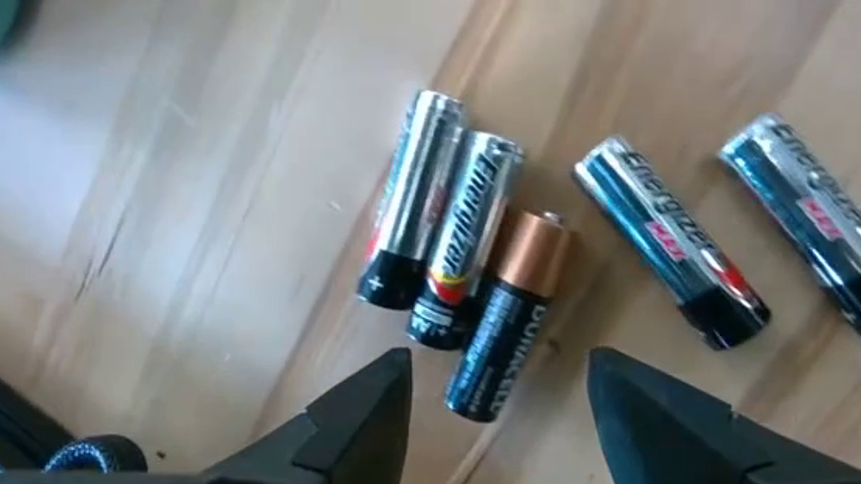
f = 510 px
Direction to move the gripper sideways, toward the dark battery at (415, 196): left.
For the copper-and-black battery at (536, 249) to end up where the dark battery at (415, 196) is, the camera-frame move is 2.7 cm to the left, 1.2 cm up and 0.3 cm forward.
